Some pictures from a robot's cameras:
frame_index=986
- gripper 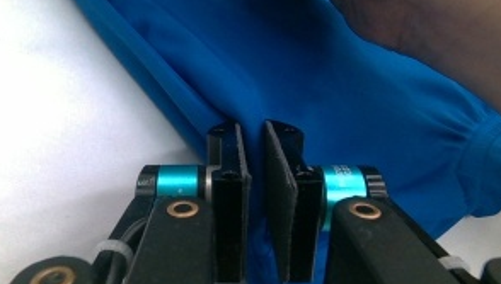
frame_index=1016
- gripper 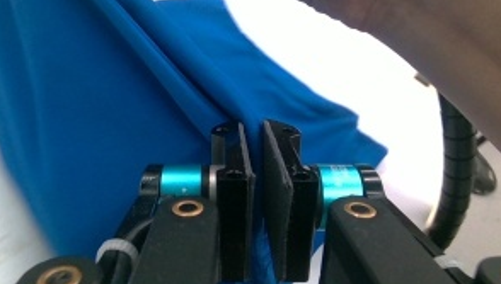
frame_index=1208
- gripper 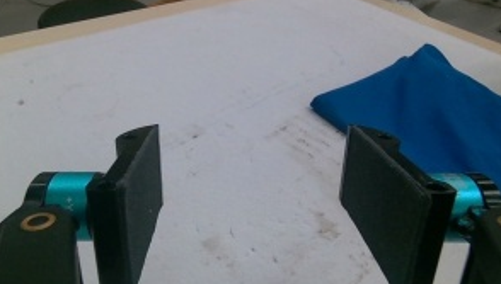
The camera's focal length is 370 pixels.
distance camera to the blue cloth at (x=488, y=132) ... 349 millimetres
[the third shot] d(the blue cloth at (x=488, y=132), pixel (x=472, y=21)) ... 2671 millimetres
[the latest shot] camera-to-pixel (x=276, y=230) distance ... 234 millimetres
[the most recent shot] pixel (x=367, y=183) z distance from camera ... 97 millimetres
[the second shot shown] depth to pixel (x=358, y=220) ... 72 millimetres
